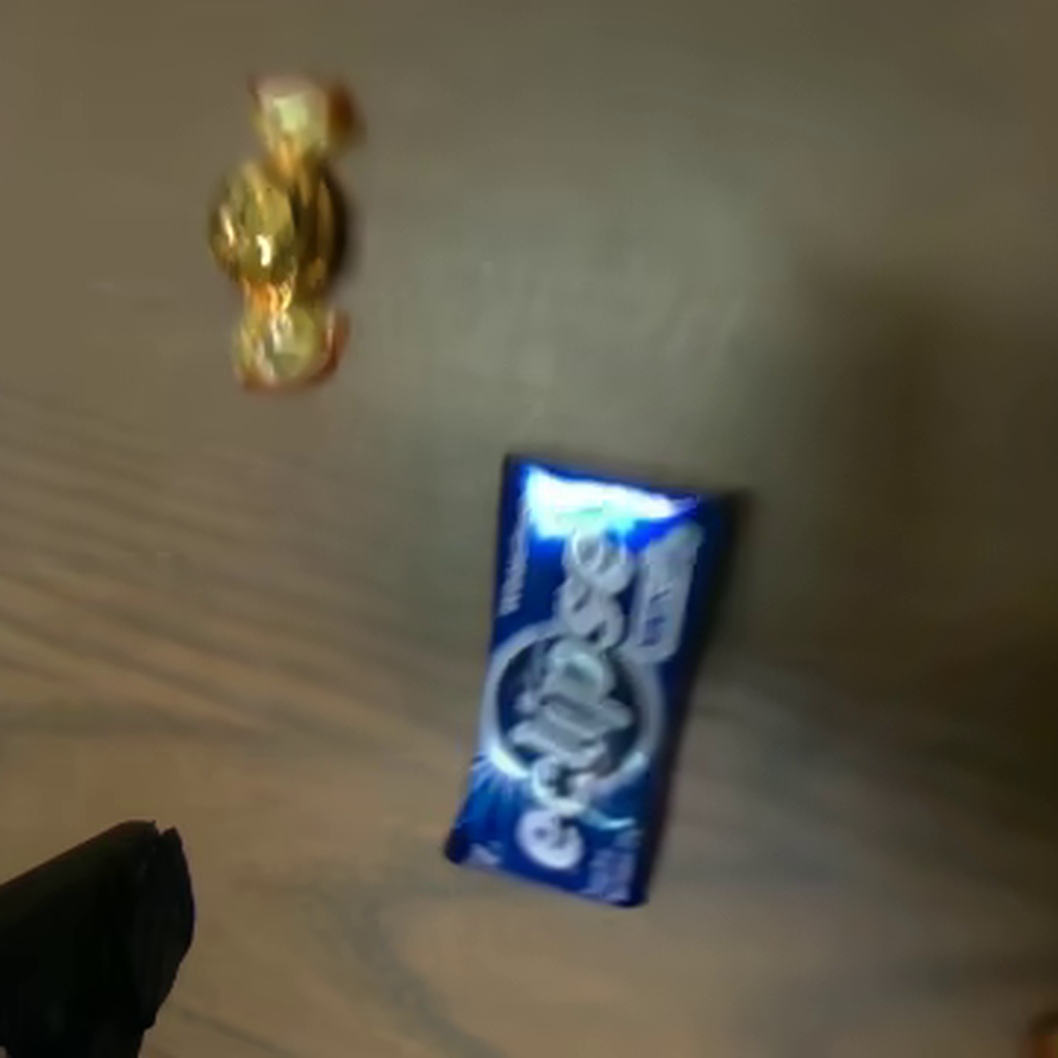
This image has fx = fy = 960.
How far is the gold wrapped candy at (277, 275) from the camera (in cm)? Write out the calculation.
Physical span ≈ 6.6 cm
Edge pixels: (271, 390), (289, 76)
Span in the image = √((289 − 271)² + (390 − 76)²) = 315 px
Distance = focal length × physical span ÷ span in the image = 960 × 6.6 ÷ 315 = 20.1 cm
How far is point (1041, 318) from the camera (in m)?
0.18
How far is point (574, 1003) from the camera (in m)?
0.22
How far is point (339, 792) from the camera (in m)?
0.22
